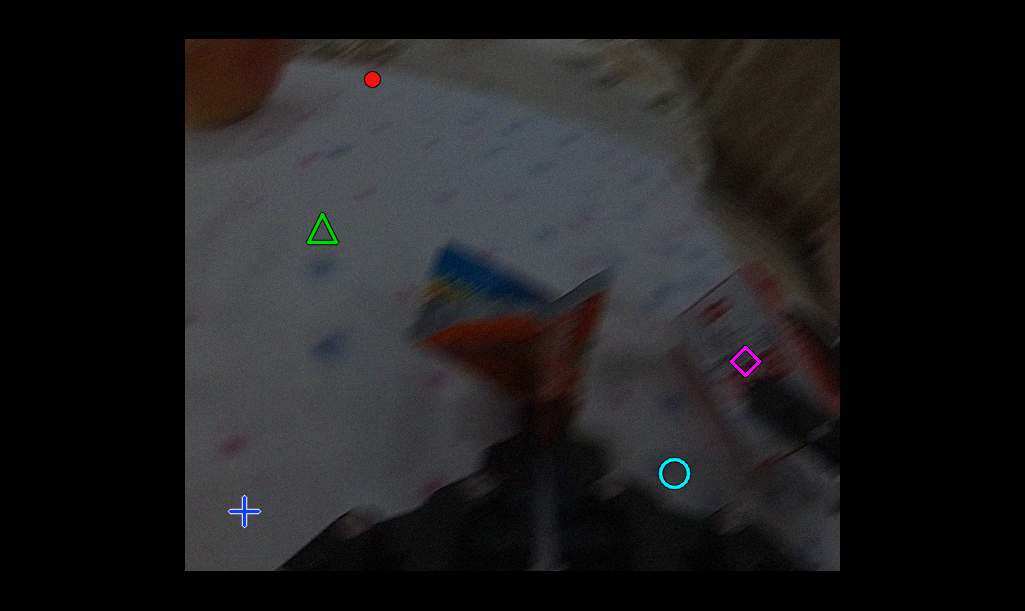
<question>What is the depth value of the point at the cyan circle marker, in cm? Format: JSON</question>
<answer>{"value_cm": 14.8}</answer>
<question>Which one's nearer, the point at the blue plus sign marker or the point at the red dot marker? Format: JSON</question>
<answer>{"value": "point at the blue plus sign marker"}</answer>
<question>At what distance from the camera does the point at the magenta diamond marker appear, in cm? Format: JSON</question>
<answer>{"value_cm": 15.5}</answer>
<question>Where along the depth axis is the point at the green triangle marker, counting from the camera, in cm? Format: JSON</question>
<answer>{"value_cm": 17.3}</answer>
